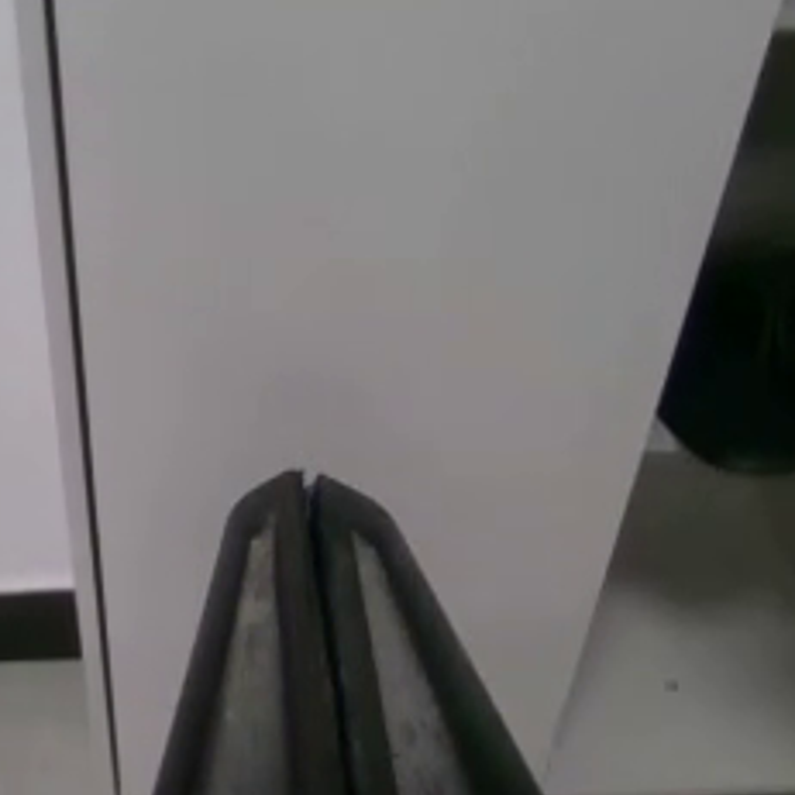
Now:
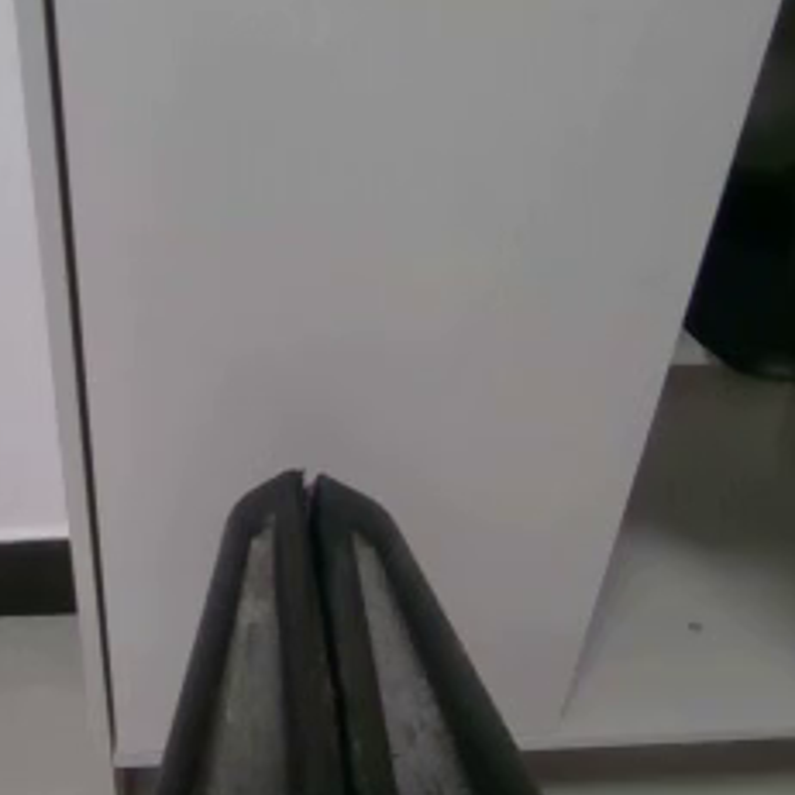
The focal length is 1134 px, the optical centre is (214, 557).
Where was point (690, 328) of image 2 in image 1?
[666, 403]
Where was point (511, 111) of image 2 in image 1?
[491, 251]
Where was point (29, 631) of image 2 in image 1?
[35, 680]
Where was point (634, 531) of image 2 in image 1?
[619, 584]
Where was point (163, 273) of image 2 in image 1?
[170, 392]
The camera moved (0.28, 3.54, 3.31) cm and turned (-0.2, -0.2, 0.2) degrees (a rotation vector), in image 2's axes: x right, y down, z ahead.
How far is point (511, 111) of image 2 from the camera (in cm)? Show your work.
Same point in image 1: (491, 251)
Lens distortion: small
Without the rotation = (491, 251) rotated by (0.2, 0.2, -0.2) degrees = (494, 246)
Shift in y = 246 - 111 = 135 px
Pixels from centre = 246 - 557 = -311 px
Depth = (focal length * move down - pixels from centre * move ahead) / shift = (1134 * 3.54 - (-311) * 3.31) / 135 = (4014.36 - (-1029.41)) / 135 = 5043.77 / 135 = 37.4 cm
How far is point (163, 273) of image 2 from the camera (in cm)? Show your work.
Same point in image 1: (170, 392)
Lens distortion: small
Without the rotation = (170, 392) rotated by (0.2, 0.2, -0.2) degrees = (173, 388)
Shift in y = 388 - 273 = 115 px
Pixels from centre = 388 - 557 = -169 px
Depth = (focal length * move down - pixels from centre * move ahead) / shift = (1134 * 3.54 - (-169) * 3.31) / 115 = (4014.36 - (-559.39)) / 115 = 4573.75 / 115 = 39.8 cm
